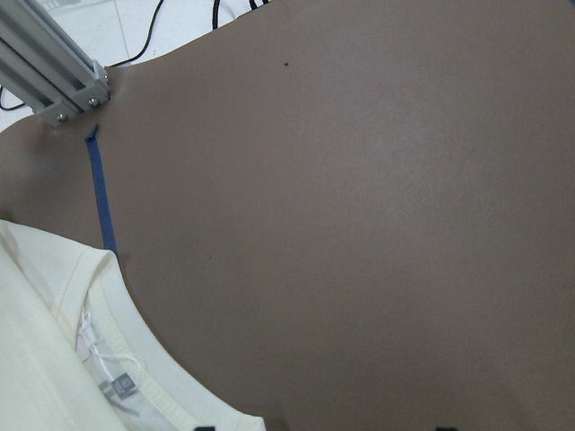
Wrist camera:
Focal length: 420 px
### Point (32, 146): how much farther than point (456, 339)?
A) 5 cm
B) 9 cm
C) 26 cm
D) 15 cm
D) 15 cm

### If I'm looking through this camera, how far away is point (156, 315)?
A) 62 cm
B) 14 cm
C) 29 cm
C) 29 cm

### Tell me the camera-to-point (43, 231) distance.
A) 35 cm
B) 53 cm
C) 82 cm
A) 35 cm

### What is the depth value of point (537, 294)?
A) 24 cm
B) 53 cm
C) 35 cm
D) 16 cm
A) 24 cm

